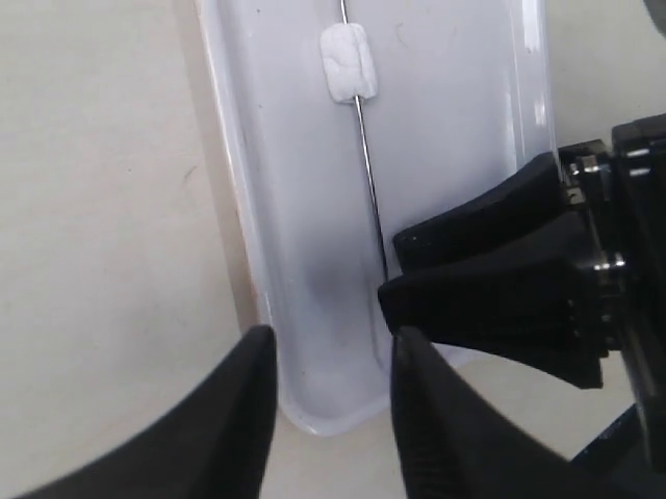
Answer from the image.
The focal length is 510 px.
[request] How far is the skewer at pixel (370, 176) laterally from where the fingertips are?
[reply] Right: 1.6 centimeters
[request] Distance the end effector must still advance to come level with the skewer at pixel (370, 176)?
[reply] 11.6 centimeters
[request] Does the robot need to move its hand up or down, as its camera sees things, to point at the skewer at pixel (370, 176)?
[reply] Up
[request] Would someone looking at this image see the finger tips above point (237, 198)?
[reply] No
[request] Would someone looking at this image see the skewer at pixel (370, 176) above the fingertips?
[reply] Yes
